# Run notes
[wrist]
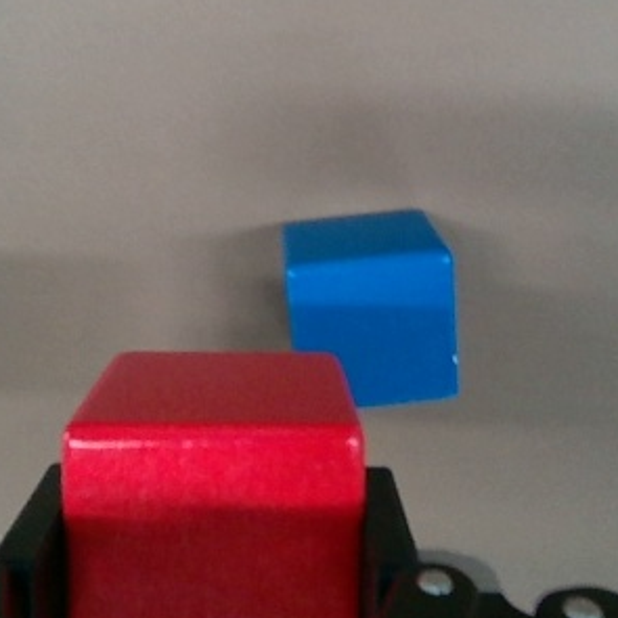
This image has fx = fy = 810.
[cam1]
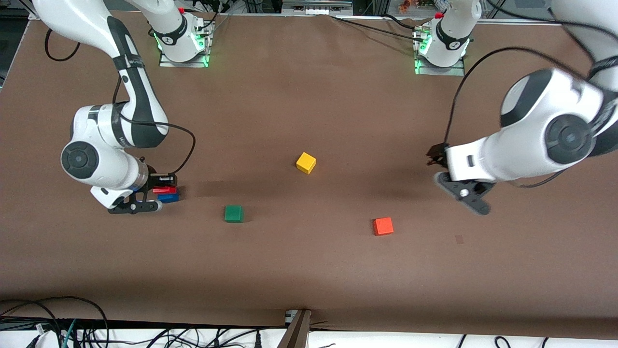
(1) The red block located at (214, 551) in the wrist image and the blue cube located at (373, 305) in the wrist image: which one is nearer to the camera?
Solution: the red block
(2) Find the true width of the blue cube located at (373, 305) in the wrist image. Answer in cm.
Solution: 5.1 cm
